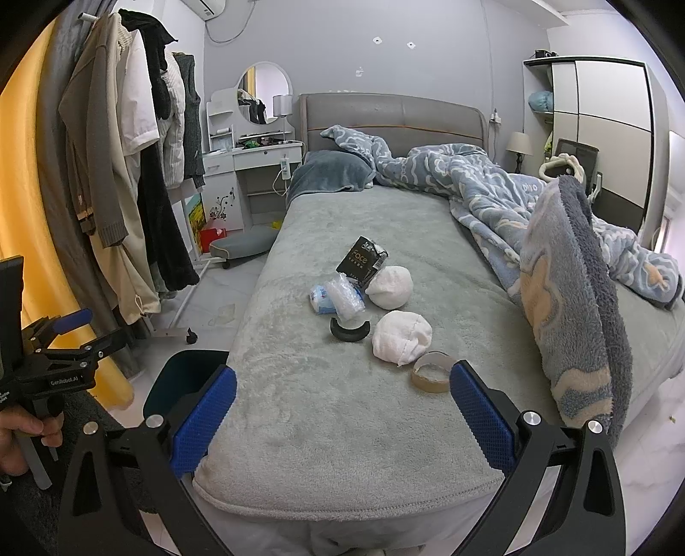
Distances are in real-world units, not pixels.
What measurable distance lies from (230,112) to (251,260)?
1232mm

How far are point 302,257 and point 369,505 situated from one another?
480 millimetres

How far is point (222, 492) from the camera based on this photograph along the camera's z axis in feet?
0.549

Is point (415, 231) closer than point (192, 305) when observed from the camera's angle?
Yes

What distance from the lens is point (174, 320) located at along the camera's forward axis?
1.009 m

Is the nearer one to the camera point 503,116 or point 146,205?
point 146,205

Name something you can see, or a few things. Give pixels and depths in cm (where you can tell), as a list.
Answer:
- grey plush-covered bed (343,411): 24.3 cm
- clear crinkled plastic wrapper (345,295)
- rumpled blue patterned fleece duvet (492,192): 68.4 cm
- blue-and-white soft tissue pack (322,298): 38.7 cm

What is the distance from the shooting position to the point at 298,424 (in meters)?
0.230

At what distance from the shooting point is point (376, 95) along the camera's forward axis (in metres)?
1.606

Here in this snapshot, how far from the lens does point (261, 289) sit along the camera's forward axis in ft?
1.554

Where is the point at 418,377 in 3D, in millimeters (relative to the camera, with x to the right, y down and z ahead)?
(80, 94, 258)

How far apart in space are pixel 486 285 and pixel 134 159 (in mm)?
950

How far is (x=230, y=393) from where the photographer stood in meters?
0.097

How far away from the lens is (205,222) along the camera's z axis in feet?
5.662

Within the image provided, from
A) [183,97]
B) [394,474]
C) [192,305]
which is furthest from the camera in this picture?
[192,305]

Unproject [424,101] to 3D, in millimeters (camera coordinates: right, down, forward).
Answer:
(651, -1493, 1636)

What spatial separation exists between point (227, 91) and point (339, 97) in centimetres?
88.9

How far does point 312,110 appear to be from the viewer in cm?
158.4
